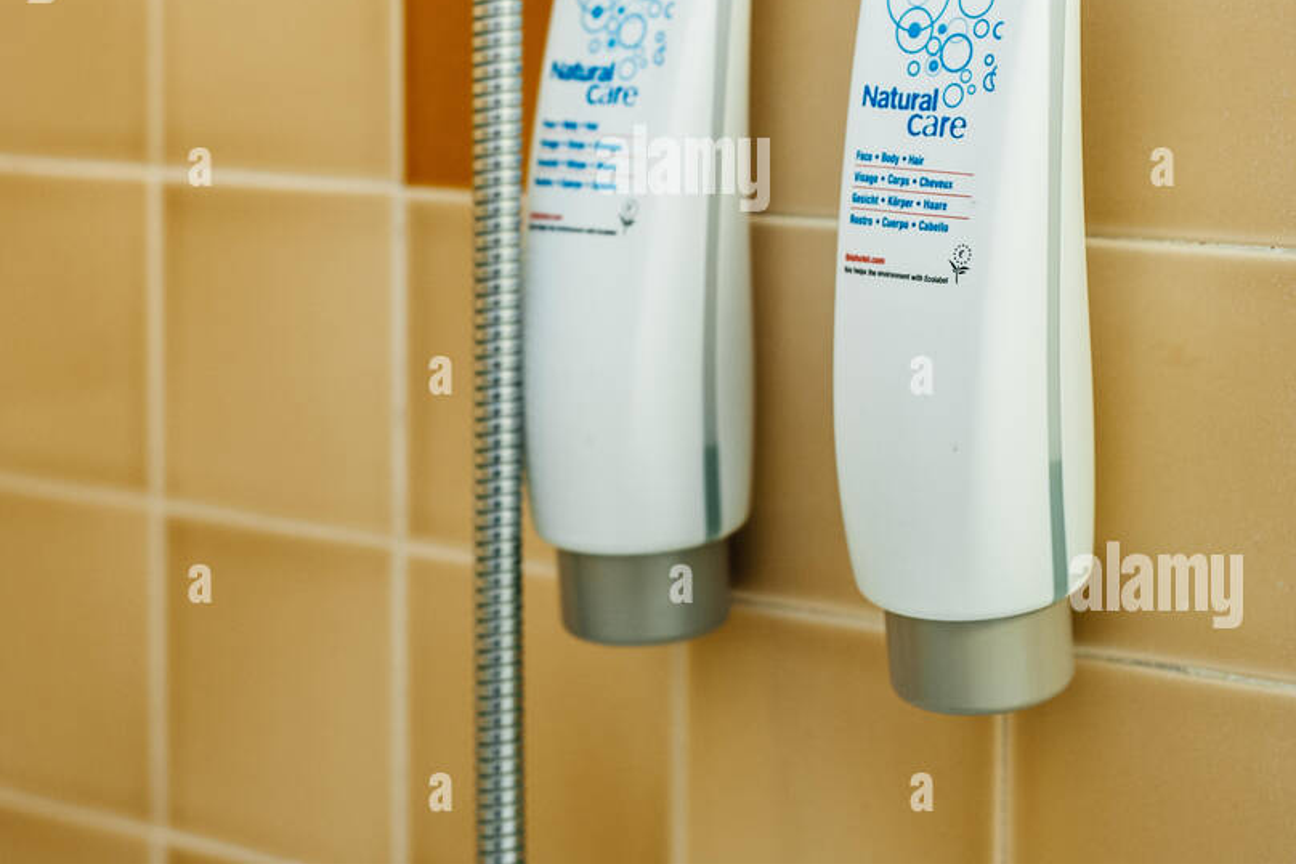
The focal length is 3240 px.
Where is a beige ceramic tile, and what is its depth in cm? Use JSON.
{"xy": [1234, 448], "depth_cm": 78.6}
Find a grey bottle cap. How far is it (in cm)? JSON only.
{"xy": [982, 661], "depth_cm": 76.9}
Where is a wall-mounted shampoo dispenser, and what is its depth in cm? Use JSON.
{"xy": [969, 246], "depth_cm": 75.1}
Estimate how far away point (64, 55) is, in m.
0.98
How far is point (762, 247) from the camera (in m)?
0.85
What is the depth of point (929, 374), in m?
0.76
